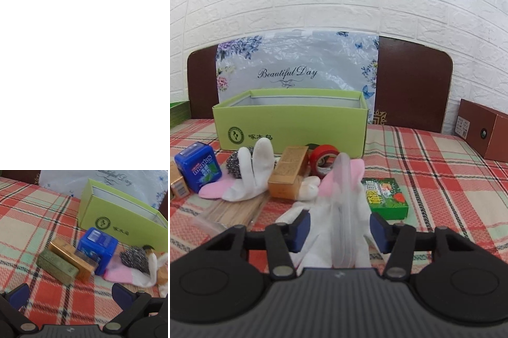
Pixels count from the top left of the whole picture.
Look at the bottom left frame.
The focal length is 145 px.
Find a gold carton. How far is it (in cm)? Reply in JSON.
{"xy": [72, 260], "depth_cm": 21.5}
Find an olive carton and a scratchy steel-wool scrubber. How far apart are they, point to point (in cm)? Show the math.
Olive carton: pixel (56, 267), depth ≈ 20.2 cm
Scratchy steel-wool scrubber: pixel (135, 259), depth ≈ 25.3 cm
Gap across the image ≈ 14.3 cm
Depth gap = 25.3 − 20.2 = 5.1 cm
Distance = √(gap across the image² + depth gap²) = √(14.3² + 5.1²) = 15.2 cm
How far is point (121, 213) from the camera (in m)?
0.300
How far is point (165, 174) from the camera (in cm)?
40.9
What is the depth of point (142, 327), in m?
0.054
